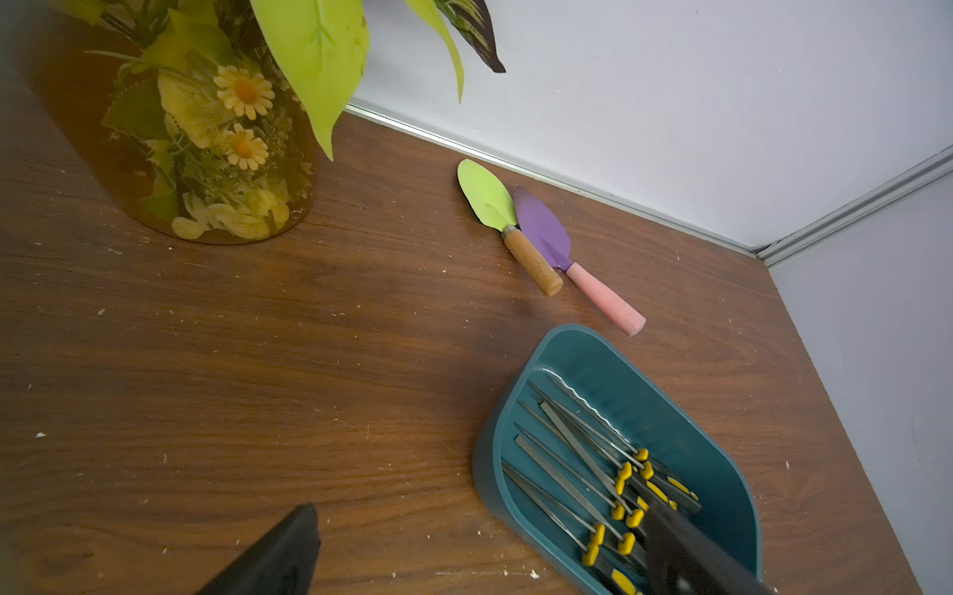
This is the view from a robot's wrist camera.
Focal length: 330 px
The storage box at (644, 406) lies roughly twenty-seven centimetres from the fingertips.
